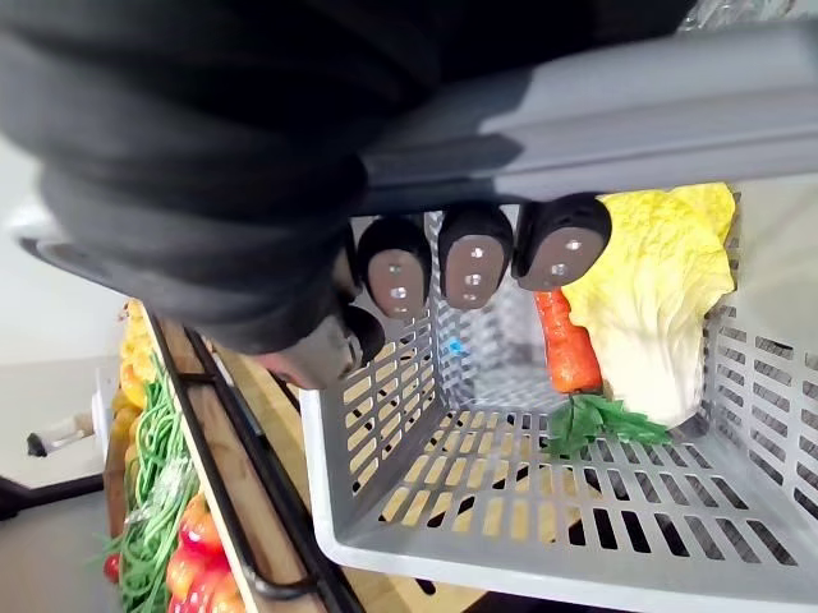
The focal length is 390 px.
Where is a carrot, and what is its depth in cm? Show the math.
Pixel: (566, 344)
Edges: (546, 347), (589, 336)
Size in the image = √((589 - 546)² + (347 - 336)²) = 44 px
True size ≈ 3.3 cm
Distance from the camera = focal length · true size / size in the image = 390 · 3.3 / 44 = 29.2 cm
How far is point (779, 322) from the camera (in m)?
0.20
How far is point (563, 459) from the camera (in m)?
0.26
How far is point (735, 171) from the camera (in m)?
0.07
